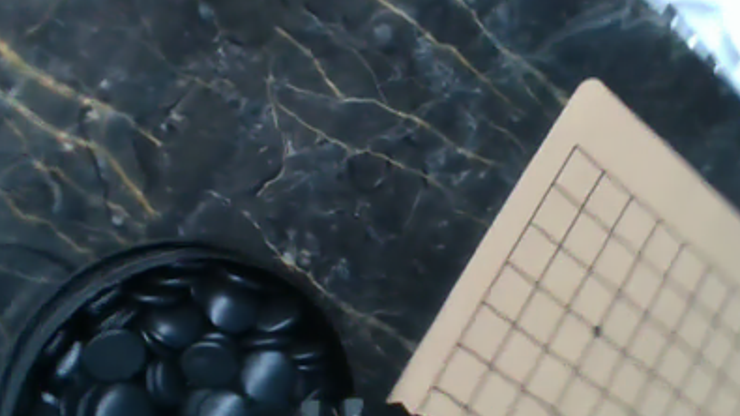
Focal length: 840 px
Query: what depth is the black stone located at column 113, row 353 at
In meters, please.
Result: 0.299 meters
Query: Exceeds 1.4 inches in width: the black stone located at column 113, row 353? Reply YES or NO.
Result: NO
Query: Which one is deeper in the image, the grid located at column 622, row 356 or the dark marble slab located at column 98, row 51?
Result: The grid
